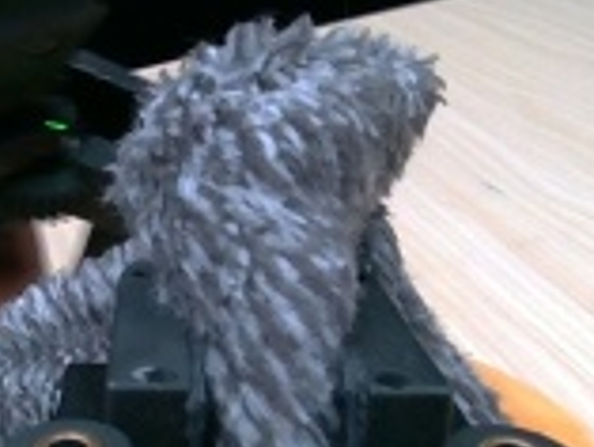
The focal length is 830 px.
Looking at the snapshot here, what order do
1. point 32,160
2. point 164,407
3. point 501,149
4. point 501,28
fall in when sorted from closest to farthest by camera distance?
point 164,407 → point 32,160 → point 501,149 → point 501,28

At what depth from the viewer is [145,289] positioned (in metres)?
0.087

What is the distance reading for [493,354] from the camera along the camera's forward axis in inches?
12.76

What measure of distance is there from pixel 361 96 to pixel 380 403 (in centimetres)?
3.4

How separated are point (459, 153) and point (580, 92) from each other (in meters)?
0.104

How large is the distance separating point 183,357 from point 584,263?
12.69 inches

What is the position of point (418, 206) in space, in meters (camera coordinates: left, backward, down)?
(-0.056, -0.409, -0.008)

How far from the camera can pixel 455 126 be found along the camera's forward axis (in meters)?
0.477

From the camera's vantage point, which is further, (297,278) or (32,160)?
(32,160)

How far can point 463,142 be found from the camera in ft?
1.510

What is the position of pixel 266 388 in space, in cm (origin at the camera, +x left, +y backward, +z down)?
(0.3, -7.8, 1.5)

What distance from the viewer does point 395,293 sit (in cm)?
9.5

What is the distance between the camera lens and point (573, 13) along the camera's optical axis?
2.023ft

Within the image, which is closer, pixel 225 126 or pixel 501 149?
pixel 225 126

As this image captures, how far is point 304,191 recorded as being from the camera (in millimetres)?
86

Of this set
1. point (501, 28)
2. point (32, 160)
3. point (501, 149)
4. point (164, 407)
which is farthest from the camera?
point (501, 28)

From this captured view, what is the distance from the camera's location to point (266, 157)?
0.279 ft

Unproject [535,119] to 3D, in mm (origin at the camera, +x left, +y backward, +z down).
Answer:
(-128, -482, -57)

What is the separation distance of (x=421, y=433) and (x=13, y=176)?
0.427ft

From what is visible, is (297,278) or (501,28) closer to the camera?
(297,278)

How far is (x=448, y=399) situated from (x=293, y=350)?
0.015 metres

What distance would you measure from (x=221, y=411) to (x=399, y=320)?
0.022m

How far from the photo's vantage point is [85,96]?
194 mm
